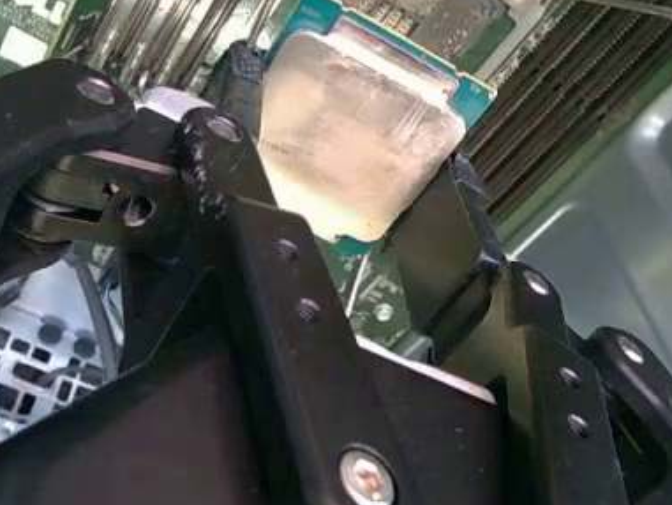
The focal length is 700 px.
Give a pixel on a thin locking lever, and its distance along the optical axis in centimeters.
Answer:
(651, 9), 21.2 centimeters

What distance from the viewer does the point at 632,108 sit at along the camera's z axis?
23.7 cm

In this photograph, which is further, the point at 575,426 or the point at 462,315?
the point at 462,315

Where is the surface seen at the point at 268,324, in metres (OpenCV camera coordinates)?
(-0.007, 0.007, 0.074)

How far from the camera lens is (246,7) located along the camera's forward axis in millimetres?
208

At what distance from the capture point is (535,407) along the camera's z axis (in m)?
0.088

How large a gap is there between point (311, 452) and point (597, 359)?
0.067 meters

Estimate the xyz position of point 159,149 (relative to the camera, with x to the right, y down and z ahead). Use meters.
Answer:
(-0.028, -0.016, 0.108)

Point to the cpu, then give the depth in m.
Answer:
(360,135), 0.141 m

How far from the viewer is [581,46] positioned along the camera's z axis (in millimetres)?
221

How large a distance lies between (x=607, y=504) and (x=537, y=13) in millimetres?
170

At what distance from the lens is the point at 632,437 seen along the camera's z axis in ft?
0.355

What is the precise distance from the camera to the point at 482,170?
0.252 meters

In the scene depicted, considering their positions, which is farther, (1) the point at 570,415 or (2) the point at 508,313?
(2) the point at 508,313

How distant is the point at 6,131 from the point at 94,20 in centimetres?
13.1

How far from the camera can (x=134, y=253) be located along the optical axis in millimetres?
106

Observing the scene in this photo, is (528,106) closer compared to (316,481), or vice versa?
(316,481)

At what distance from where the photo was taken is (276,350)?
0.072 m

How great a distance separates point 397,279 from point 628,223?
3.64 inches
